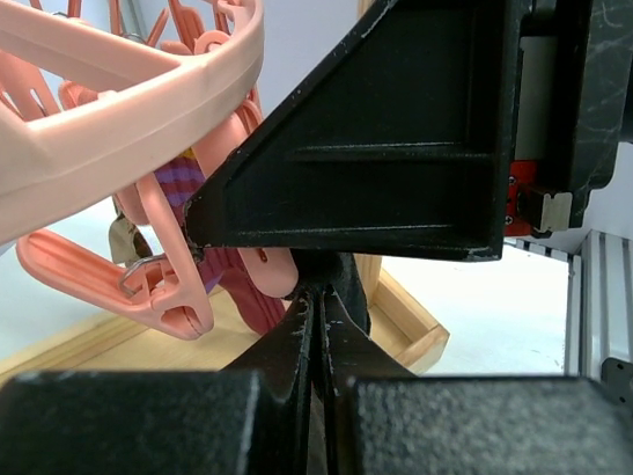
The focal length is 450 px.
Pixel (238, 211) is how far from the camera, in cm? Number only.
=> 12.2
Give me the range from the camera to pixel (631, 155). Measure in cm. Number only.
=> 54.8
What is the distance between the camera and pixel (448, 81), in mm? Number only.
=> 106
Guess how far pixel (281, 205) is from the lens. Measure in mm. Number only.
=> 120
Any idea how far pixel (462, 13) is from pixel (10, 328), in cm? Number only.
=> 60.3
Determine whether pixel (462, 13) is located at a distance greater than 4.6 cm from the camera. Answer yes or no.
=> Yes
